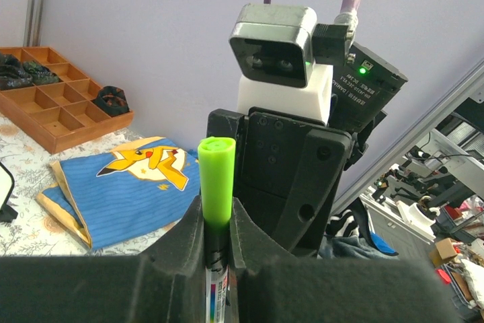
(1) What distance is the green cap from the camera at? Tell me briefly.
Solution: That's 9.3 cm.
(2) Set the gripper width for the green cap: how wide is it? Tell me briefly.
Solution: I'd put it at 1.1 cm.
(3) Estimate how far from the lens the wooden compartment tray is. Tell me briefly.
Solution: I'd estimate 68.3 cm.
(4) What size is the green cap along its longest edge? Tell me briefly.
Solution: About 3.3 cm, I think.
